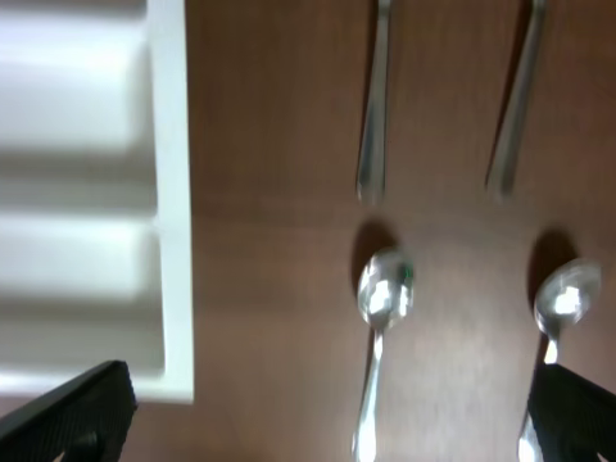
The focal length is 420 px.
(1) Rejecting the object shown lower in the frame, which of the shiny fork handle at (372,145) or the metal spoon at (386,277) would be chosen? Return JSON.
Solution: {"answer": "the shiny fork handle"}
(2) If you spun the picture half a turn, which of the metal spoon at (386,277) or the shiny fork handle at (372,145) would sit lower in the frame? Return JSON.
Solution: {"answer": "the shiny fork handle"}
